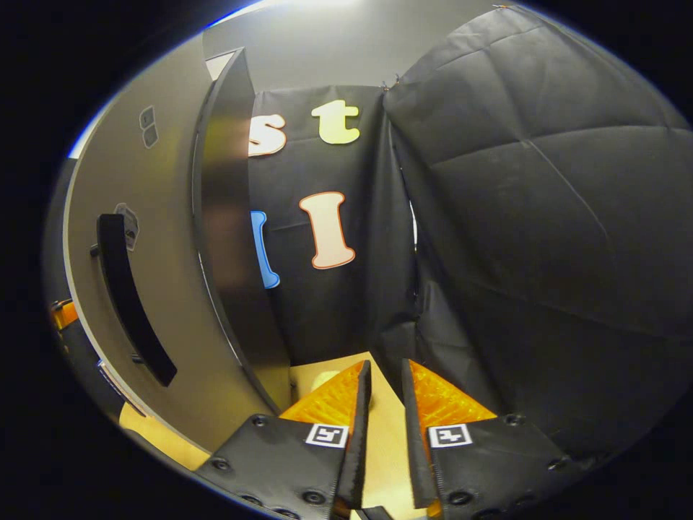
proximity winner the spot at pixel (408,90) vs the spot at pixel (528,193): The spot at pixel (528,193).
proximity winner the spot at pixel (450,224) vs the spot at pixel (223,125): The spot at pixel (223,125).
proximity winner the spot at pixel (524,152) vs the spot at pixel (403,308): The spot at pixel (524,152).
